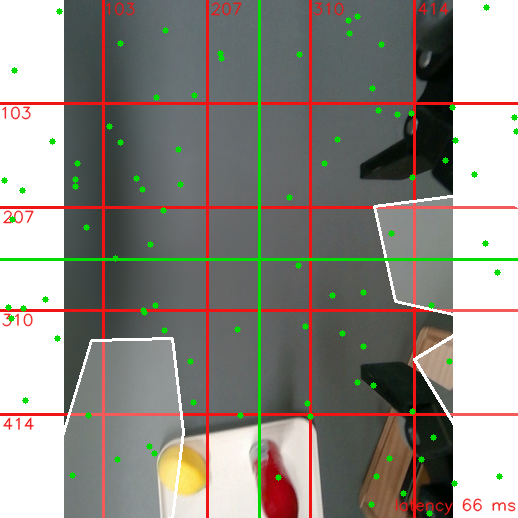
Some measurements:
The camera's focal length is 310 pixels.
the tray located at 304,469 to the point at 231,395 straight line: 18.2 centimetres.
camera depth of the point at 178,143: 52.0 centimetres.
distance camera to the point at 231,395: 51.7 centimetres.
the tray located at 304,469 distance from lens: 53.1 centimetres.
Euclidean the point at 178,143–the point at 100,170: 13.2 centimetres.
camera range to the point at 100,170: 49.7 centimetres.
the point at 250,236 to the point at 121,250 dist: 21.0 centimetres.
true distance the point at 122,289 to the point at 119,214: 12.0 centimetres.
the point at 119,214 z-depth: 49.9 centimetres.
